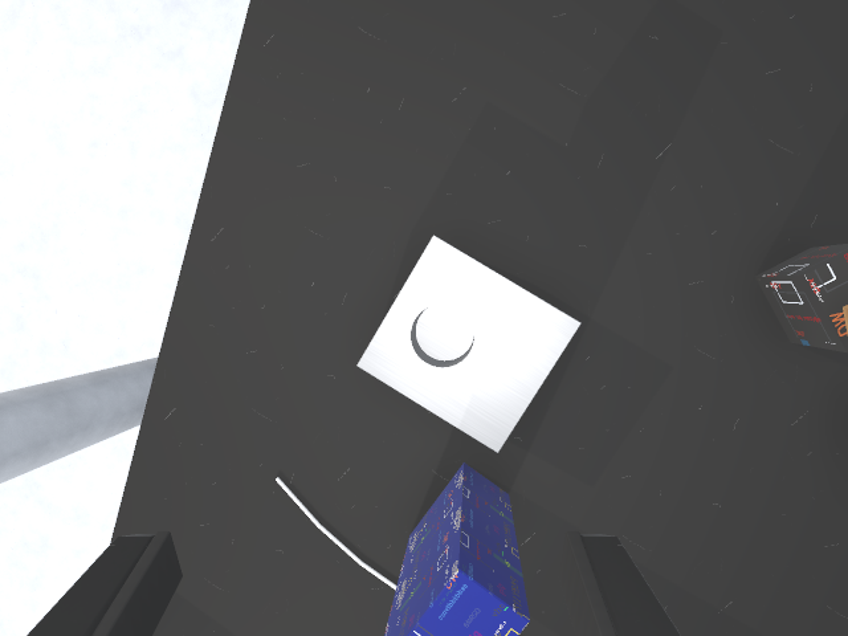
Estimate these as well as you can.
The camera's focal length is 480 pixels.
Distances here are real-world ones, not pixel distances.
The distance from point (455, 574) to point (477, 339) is 156 mm.
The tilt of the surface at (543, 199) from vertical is 90 degrees.
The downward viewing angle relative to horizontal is 83 degrees.
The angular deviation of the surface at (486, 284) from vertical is 90 degrees.
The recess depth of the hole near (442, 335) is 32 mm.
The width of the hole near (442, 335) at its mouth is 47 mm.
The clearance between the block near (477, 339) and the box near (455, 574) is 35 mm.
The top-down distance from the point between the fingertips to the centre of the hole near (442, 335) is 12 mm.
